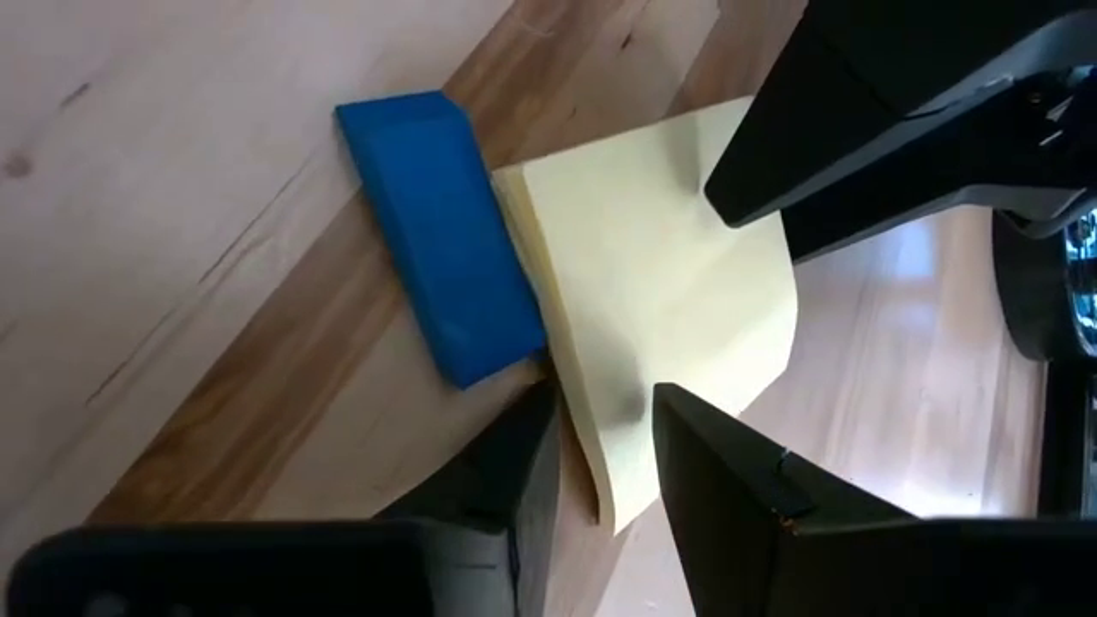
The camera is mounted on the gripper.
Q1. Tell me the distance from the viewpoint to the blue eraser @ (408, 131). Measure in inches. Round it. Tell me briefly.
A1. From the viewpoint of this photo, the blue eraser @ (408, 131) is 3 in away.

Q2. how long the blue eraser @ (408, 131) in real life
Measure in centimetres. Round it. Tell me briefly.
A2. The overall length of the blue eraser @ (408, 131) works out to 5 cm.

